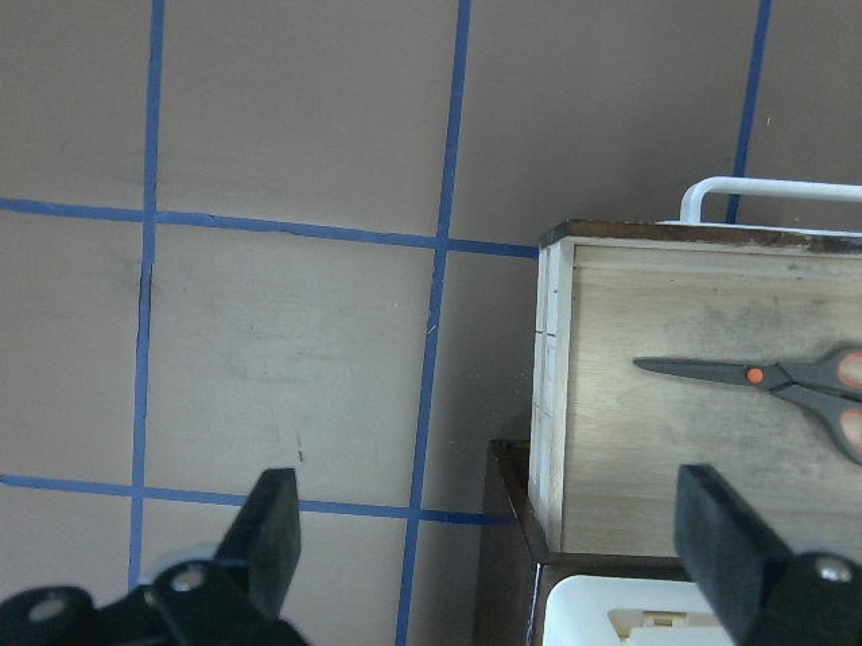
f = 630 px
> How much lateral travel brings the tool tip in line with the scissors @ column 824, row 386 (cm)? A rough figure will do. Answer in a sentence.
I need to move sideways to line up with the scissors @ column 824, row 386, and the move is 24 centimetres right.
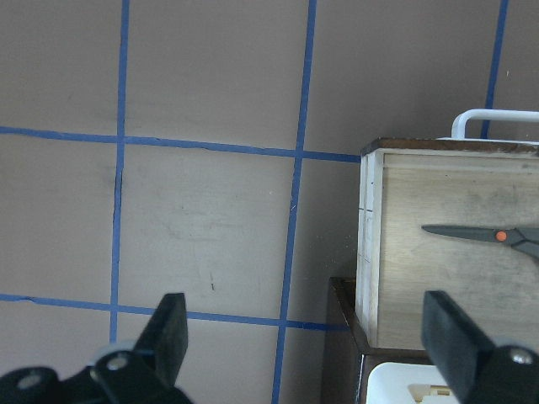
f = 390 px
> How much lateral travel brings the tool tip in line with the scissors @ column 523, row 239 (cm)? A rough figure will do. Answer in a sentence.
I need to move sideways to line up with the scissors @ column 523, row 239, and the move is 24 centimetres right.
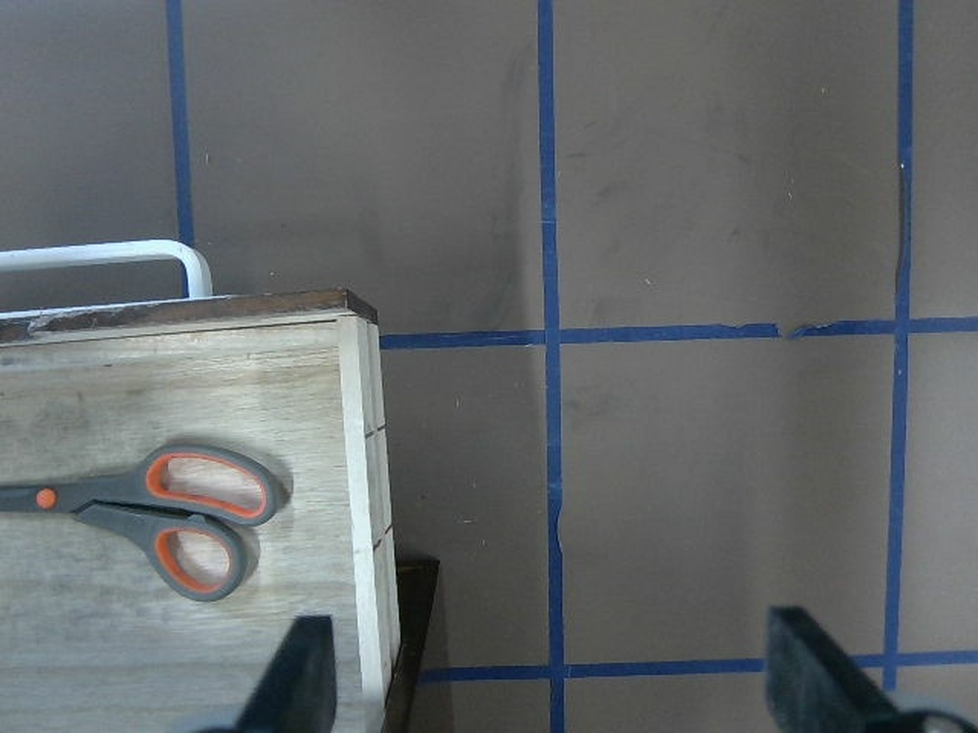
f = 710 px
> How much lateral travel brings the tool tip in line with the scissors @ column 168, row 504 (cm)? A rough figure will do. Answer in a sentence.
I need to move sideways to line up with the scissors @ column 168, row 504, and the move is 18 centimetres left.
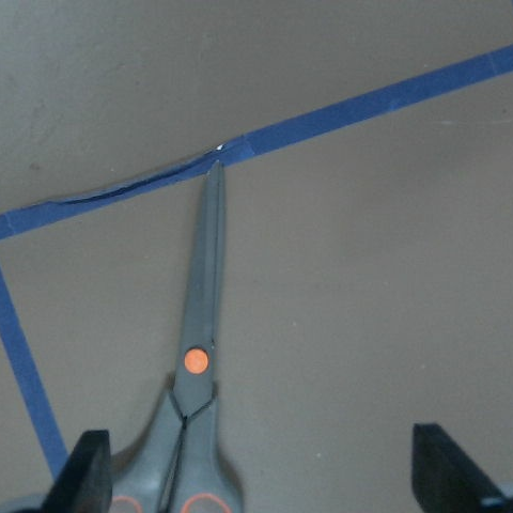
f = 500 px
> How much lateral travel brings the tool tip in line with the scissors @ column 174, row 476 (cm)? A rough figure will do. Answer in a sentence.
I need to move sideways to line up with the scissors @ column 174, row 476, and the move is 3 centimetres left.
